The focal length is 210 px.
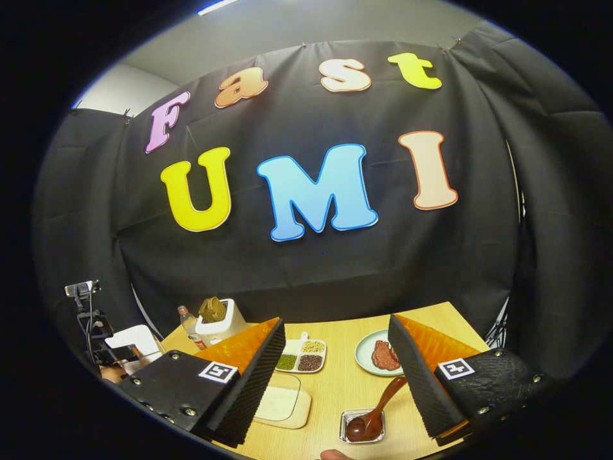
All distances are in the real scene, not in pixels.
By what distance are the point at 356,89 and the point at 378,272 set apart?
0.757 meters

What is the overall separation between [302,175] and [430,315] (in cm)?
68.4

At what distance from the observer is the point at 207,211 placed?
693mm

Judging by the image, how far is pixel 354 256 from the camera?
25.51 inches

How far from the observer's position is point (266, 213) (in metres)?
0.673

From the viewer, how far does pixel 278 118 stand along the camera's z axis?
62.4 cm

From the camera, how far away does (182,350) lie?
0.565m

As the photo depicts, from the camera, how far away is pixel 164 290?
0.730 meters

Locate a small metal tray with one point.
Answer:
(346, 436)

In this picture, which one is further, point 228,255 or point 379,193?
point 228,255

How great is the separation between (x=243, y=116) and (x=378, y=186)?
0.574 meters

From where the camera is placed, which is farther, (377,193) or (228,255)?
(228,255)

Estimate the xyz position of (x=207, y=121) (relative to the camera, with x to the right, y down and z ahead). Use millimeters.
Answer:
(-417, -491, 648)

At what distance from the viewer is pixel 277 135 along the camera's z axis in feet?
2.078

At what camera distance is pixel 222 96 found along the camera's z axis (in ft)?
2.071

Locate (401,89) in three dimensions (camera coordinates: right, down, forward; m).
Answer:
(0.330, -0.610, 0.538)

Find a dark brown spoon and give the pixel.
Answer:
(375, 412)

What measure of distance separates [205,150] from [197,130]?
0.132m
